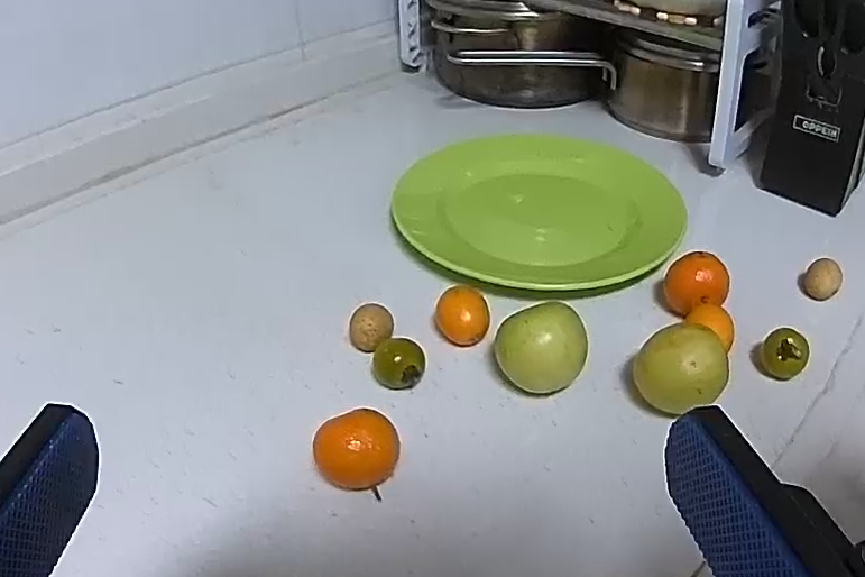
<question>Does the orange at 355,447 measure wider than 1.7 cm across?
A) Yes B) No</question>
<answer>A)</answer>
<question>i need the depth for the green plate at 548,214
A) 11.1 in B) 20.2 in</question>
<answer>B)</answer>
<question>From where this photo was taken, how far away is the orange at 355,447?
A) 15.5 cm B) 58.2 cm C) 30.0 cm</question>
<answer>C)</answer>
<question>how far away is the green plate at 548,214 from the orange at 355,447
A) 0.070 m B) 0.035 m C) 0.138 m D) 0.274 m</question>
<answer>D)</answer>
